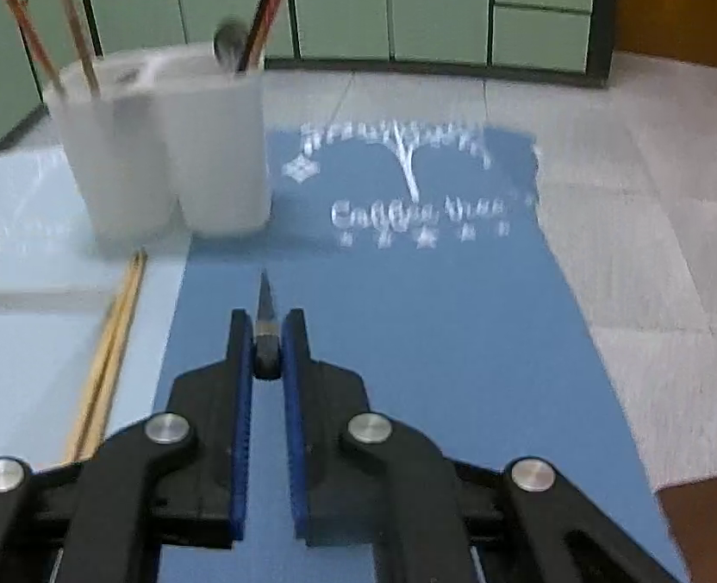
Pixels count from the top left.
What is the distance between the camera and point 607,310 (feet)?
3.3 ft.

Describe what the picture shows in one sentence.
A black gripper with blue-lined jaws is over a blue printed surface, with a small pointed object between its jaws, a pair of wooden sticks to the left, and white cup-like containers holding utensils behind.

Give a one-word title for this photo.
Gripper

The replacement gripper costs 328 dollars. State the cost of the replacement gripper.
328 dollars

